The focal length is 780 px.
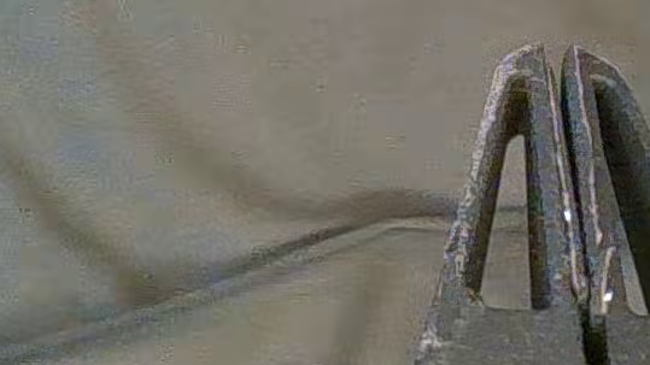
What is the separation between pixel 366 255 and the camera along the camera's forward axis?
0.22m

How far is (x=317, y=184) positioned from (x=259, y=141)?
2.0 centimetres

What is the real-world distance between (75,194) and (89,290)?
0.090 feet

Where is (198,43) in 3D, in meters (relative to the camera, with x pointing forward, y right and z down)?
(0.222, -0.034, -0.039)

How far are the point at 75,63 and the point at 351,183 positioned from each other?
0.09 m

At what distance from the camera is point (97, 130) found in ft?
0.76

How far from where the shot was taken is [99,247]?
23.5cm

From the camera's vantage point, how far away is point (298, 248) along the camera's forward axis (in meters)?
0.22

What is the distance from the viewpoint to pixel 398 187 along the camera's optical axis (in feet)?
0.68

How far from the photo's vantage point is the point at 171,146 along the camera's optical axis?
0.737 ft

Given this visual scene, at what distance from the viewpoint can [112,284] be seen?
23.6 cm

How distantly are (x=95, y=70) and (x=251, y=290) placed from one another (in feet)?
0.25

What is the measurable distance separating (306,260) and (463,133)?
0.06 metres

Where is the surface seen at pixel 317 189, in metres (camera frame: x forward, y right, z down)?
(0.213, -0.001, 0.002)

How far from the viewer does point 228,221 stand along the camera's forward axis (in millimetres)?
222

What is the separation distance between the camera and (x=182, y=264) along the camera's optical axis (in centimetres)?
22.8

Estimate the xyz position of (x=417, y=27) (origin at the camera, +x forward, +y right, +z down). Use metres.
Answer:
(0.200, 0.024, -0.041)
